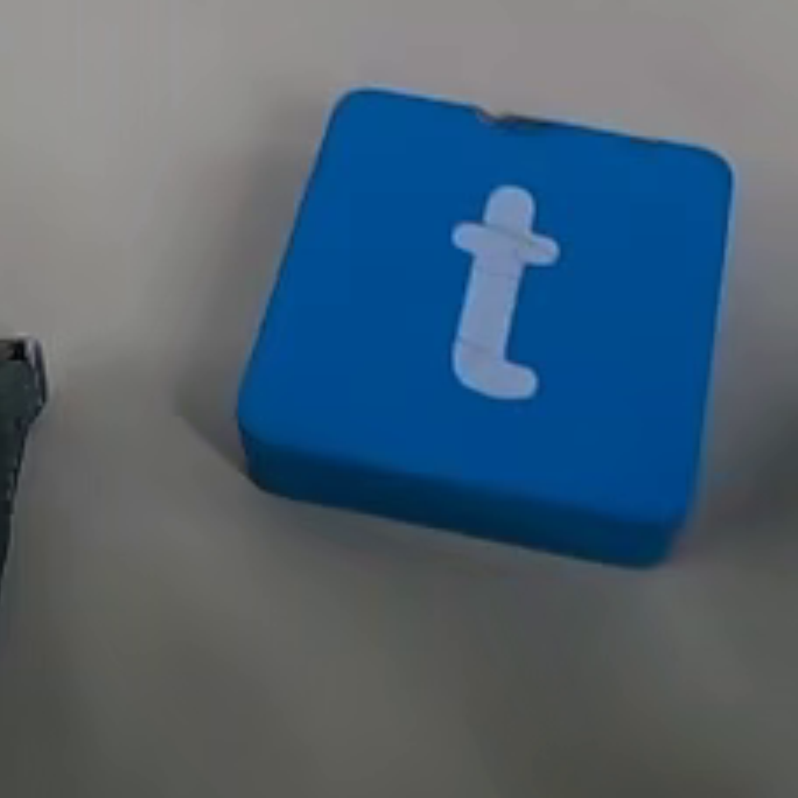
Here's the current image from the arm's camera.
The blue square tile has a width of 0.031 m.
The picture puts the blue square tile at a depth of 0.095 m.
